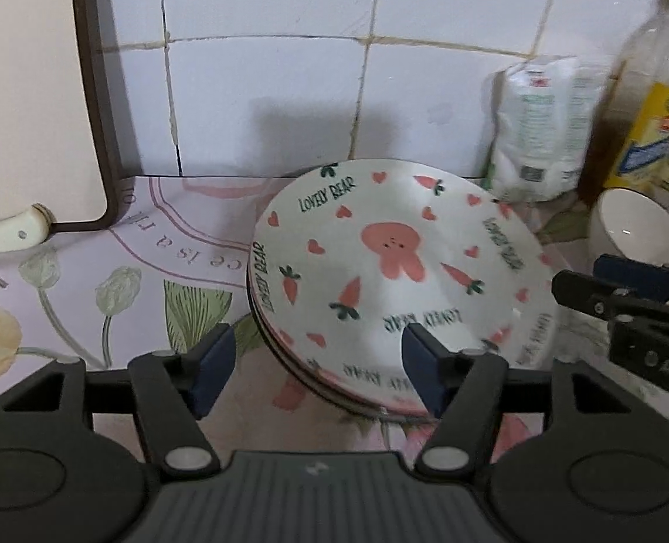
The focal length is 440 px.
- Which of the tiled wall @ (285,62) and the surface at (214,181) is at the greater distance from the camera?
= surface at (214,181)
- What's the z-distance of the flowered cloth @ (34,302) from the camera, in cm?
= 26.4
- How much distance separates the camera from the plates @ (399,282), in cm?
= 28.9
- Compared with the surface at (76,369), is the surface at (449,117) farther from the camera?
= yes
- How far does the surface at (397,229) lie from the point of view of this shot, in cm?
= 32.1
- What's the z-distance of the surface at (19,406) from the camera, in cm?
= 6.9
